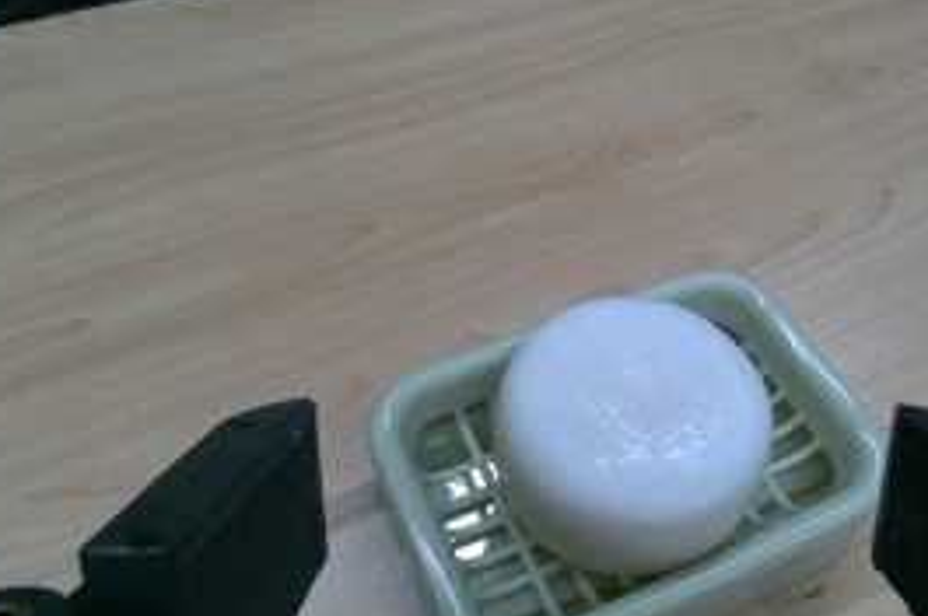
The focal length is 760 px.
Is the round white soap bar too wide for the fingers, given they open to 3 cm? Yes.
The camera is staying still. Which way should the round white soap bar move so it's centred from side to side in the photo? Left.
